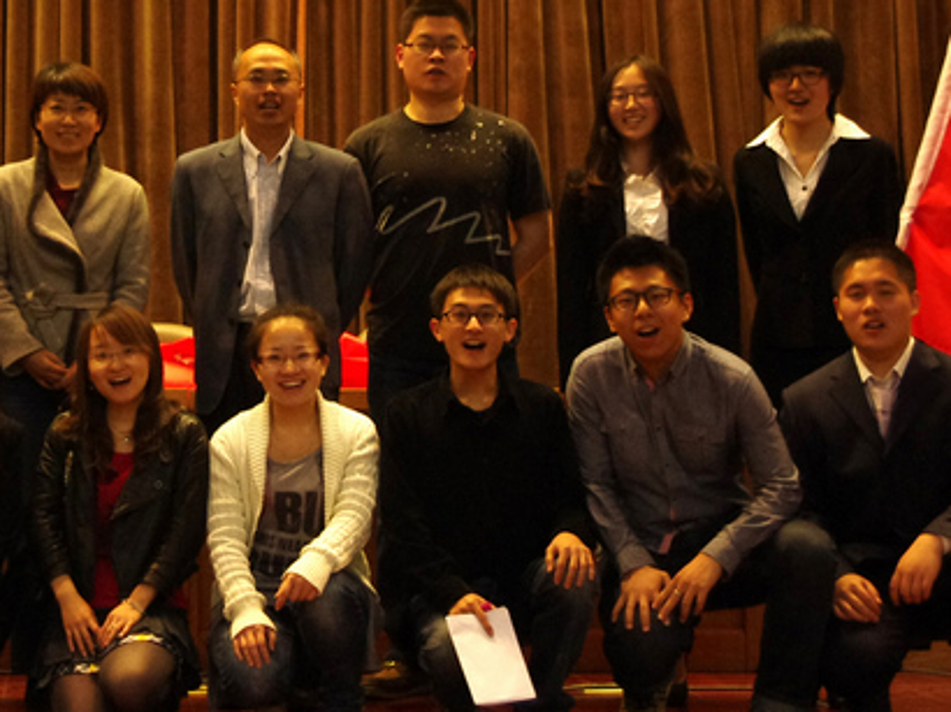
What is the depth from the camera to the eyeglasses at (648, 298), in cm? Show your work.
Opposite edges: (605, 308), (677, 290)
True size across the line of sight ≈ 15.9 cm
Size in pixels = sqrt((677 - 605)^2 + (308 - 290)^2) = 74 px
Focal length ≈ 2570 px
Depth = focal length * true size / size in pixels = 2570 * 15.9 / 74 = 552.2 cm
